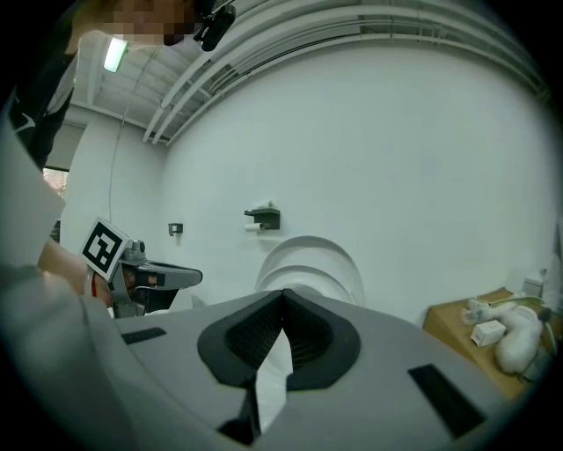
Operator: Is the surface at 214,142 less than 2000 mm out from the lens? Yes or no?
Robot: Yes.
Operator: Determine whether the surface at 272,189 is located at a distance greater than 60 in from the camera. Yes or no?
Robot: No.
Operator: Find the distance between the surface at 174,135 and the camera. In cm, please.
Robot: Approx. 153 cm.
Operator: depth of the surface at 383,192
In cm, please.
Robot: Approx. 48 cm.
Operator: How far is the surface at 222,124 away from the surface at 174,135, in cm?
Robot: Approx. 133 cm.
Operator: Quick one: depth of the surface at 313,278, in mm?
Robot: Approx. 341 mm.
